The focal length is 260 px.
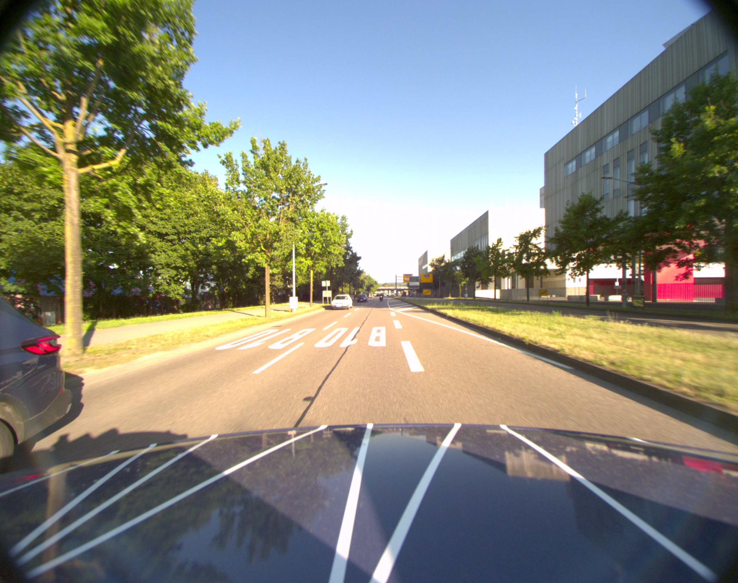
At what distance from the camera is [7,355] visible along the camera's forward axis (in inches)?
89.7

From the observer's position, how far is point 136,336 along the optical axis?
9861 mm

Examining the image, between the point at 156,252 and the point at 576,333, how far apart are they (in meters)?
23.0

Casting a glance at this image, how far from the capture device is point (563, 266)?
26.2m

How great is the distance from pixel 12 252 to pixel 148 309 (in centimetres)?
1068

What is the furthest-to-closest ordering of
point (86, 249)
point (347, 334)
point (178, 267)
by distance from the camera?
point (178, 267) > point (86, 249) > point (347, 334)

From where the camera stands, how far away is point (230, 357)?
7.16m

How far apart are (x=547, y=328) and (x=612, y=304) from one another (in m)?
28.6

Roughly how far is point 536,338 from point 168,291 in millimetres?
22064

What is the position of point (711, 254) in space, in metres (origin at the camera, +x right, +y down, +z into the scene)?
(19.41, -2.29, 14.73)

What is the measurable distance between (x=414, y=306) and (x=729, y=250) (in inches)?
803

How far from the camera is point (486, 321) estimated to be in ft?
38.0

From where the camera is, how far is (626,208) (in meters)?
27.5

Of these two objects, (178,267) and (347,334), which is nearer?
(347,334)

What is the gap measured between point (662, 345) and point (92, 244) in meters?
25.8

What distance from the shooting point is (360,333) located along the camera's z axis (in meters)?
10.5

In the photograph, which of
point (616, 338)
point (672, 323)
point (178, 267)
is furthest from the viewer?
point (178, 267)

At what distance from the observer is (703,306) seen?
20.9 m

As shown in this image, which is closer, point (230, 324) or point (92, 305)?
point (230, 324)

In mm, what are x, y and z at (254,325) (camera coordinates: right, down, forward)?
(-5660, 1533, 12681)

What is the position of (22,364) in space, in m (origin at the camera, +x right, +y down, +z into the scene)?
(-3.14, 0.63, 2.34)

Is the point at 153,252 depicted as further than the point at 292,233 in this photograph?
Yes

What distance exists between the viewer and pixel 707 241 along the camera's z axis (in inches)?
539
